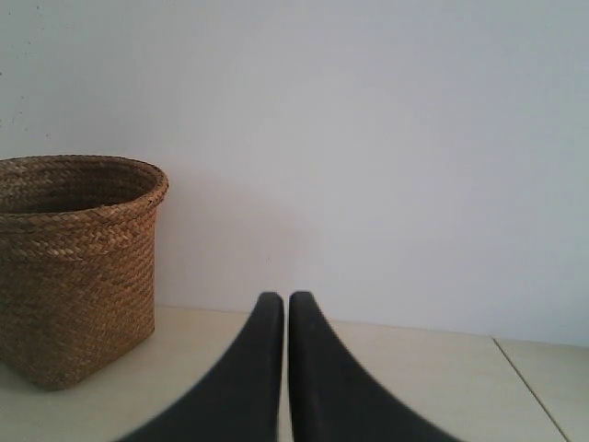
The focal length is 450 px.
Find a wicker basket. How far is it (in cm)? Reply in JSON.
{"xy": [98, 298], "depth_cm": 53.0}
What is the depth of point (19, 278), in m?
0.474
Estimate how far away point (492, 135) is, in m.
0.630
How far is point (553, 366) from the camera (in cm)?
69.5
